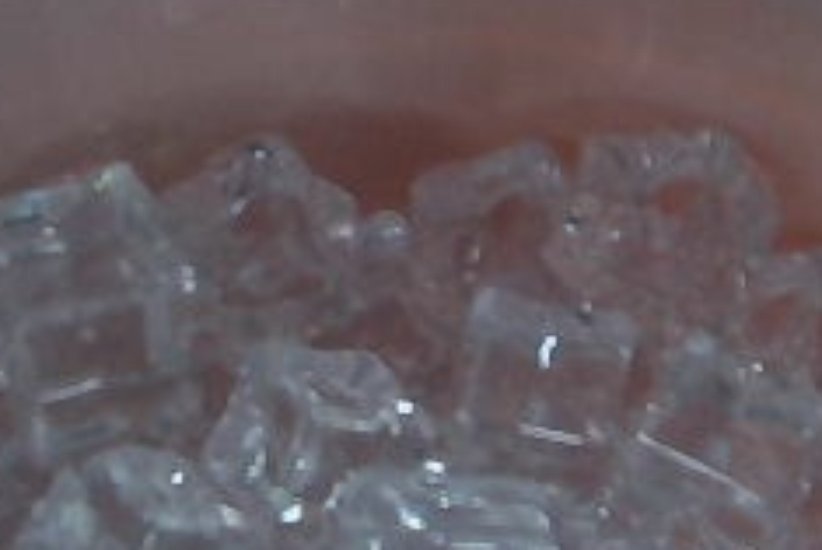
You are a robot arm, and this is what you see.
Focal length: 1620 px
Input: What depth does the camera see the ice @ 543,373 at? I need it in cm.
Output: 18.6 cm
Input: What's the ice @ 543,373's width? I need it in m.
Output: 0.019 m
